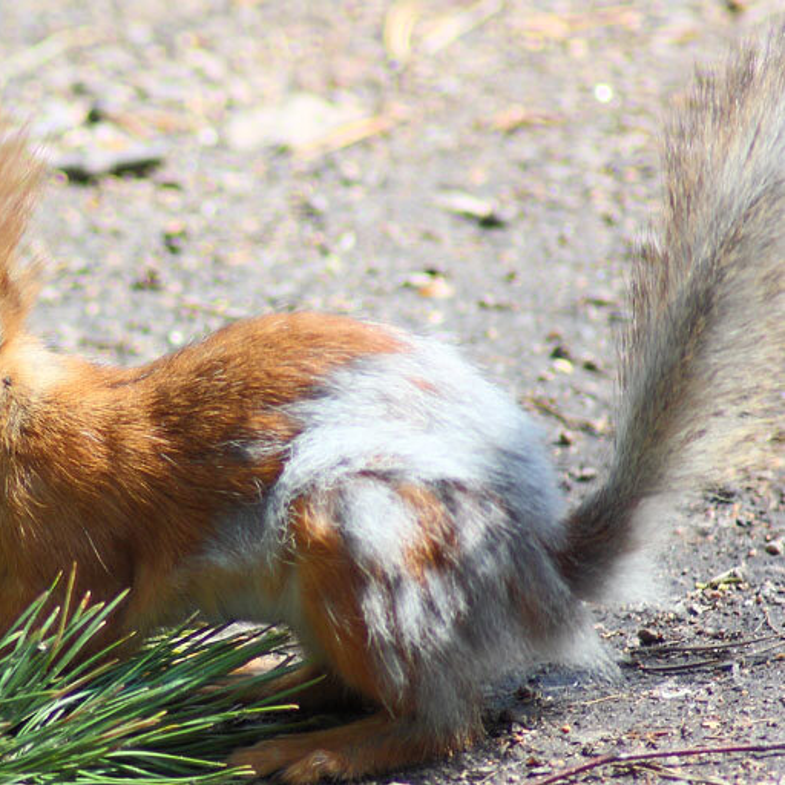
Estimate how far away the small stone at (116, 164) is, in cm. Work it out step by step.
Endpoints: (54, 171), (166, 157)
Physical span ≈ 2.8 cm
Apparent span = sqrt((166 - 54)^2 + (171 - 157)^2) = 113 px
Focal length ≈ 16580 px
Distance = focal length * physical span / apparent span = 16580 * 2.8 / 113 = 410.8 cm
